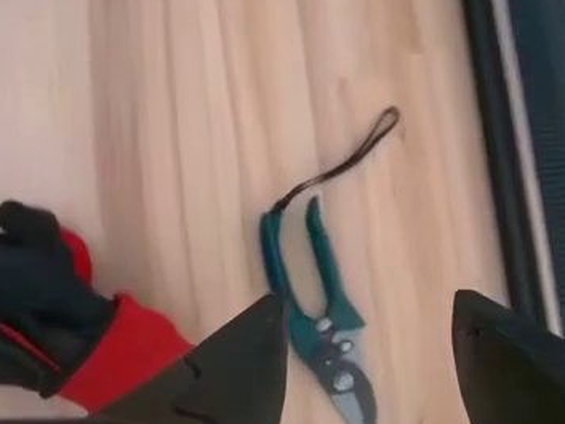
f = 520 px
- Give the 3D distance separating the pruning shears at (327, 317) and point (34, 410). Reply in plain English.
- They're about 181 mm apart.
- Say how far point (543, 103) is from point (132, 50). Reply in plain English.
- About 483 mm.
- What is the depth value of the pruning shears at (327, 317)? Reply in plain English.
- 339 mm from the camera.
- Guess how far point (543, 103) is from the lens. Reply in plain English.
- I'd estimate 602 mm.
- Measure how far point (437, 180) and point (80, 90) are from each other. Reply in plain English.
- Somewhere around 251 mm.
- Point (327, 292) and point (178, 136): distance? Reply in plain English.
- My estimate is 142 mm.
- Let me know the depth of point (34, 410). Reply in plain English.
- Somewhere near 308 mm.
